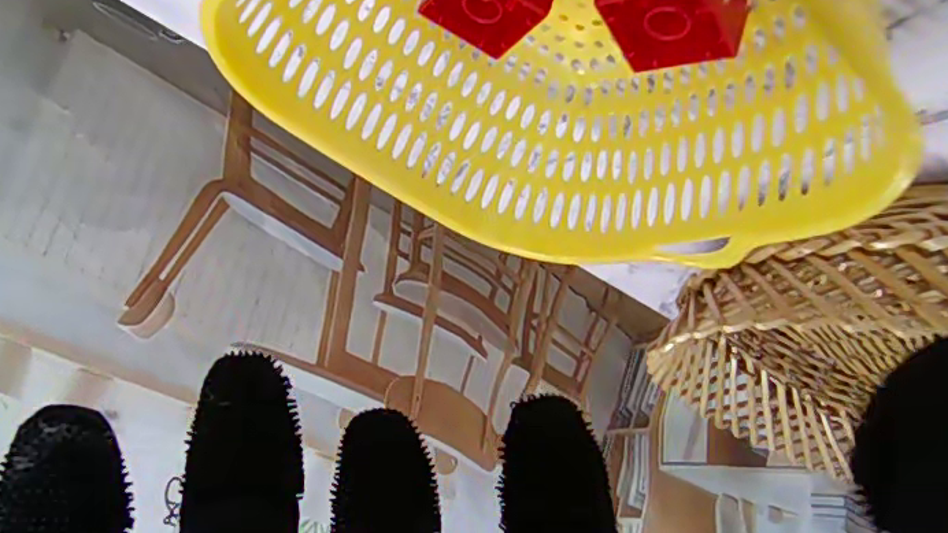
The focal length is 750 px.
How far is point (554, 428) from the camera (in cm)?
11.9
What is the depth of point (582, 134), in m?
0.28
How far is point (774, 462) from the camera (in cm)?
120.6
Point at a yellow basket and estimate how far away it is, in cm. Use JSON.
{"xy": [584, 162], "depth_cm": 27.8}
